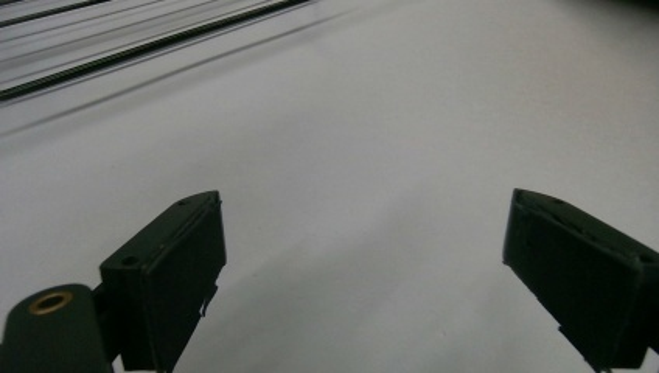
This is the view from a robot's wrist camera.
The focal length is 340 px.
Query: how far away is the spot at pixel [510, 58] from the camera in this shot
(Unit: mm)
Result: 220 millimetres.
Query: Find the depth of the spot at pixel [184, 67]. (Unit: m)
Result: 0.192 metres.
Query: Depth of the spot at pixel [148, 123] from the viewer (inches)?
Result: 6.6 inches.
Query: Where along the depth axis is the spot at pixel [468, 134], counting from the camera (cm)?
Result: 17.9 centimetres.
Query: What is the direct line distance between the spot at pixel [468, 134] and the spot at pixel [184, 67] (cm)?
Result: 16.3 centimetres.
